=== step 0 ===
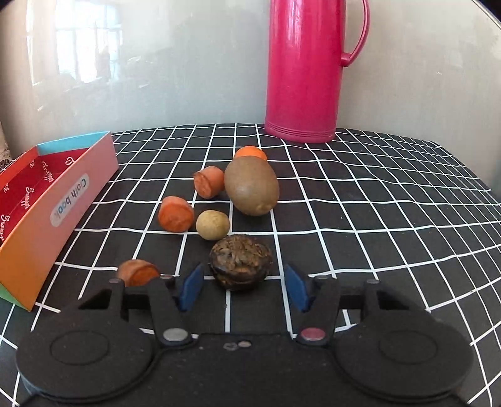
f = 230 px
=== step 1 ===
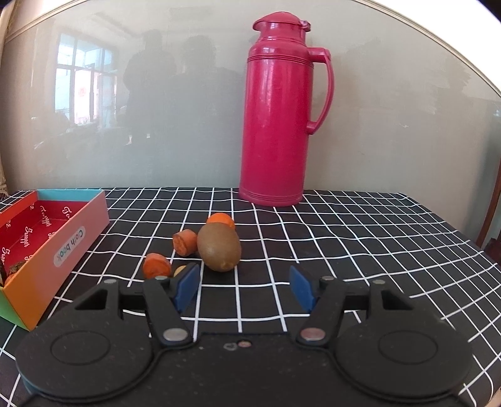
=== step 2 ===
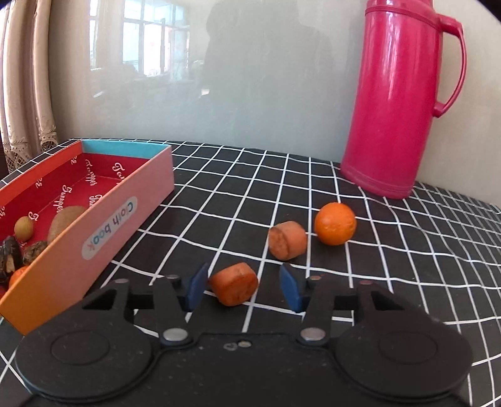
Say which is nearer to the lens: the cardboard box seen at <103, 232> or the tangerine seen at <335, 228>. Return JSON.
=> {"answer": "cardboard box"}
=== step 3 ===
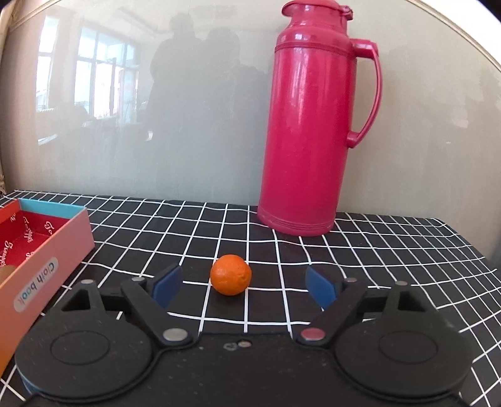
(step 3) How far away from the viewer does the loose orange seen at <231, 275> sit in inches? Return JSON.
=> {"answer_in": 8.1}
